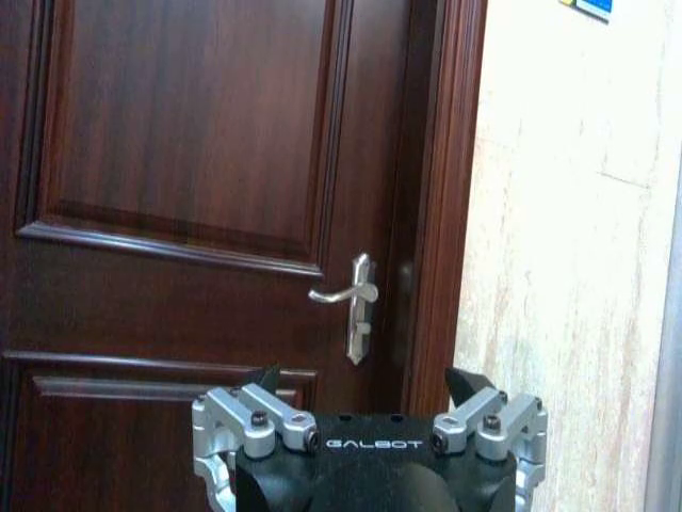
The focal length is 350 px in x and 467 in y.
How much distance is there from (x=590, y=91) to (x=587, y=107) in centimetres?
2.4

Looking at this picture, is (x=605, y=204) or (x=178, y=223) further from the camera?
(x=605, y=204)

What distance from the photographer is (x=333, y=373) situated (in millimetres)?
611

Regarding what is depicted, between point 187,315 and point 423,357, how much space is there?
0.374 metres

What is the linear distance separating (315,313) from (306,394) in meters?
0.106

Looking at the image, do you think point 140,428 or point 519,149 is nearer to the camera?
point 140,428

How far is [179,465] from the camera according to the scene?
1.811ft

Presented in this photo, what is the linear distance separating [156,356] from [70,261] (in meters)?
0.157

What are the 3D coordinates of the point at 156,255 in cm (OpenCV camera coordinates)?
(-29.1, -0.4, 53.5)

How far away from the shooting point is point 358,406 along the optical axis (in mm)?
626

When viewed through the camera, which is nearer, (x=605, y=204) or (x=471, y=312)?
(x=471, y=312)

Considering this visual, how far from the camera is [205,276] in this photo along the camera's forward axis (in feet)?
1.817

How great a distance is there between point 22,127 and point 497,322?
75.0 centimetres

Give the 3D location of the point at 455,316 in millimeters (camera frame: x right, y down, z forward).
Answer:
(173, 67, 546)

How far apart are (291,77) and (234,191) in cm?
17.4

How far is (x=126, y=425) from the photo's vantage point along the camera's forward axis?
529 mm

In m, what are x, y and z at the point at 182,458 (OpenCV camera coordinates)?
(-0.258, 0.238, 0.552)

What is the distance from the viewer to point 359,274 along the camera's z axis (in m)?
0.616

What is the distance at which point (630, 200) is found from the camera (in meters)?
0.669

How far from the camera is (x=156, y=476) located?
54.3 centimetres

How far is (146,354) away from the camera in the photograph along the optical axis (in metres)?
0.533
